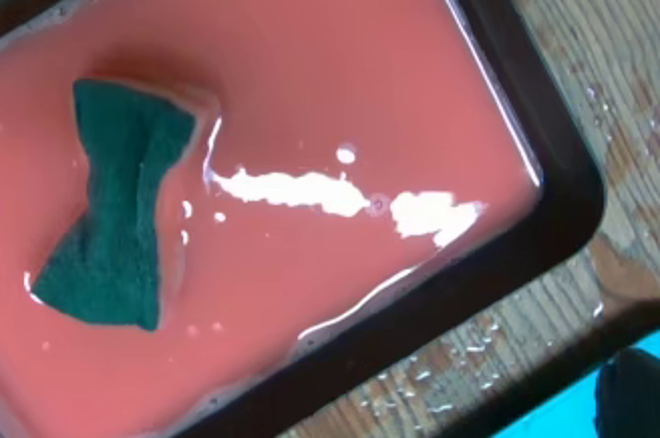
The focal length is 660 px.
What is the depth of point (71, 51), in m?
0.25
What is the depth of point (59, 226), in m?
0.26
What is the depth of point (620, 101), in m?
0.29
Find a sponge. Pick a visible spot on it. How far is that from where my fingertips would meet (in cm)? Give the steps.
Where the fingertips would meet: pixel (276, 377), depth ≈ 9.5 cm
Sponge: pixel (123, 203), depth ≈ 23.8 cm
Forward = object depth − fingertip depth = 23.8 − 9.5 = 14.3 cm
Right of the fingertips ≈ -5.7 cm
Down from the fingertips ≈ -1.3 cm
Total distance = √(forward² + right² + down²) = √(14.3² + (-5.7)² + (-1.3)²) = 15.4 cm
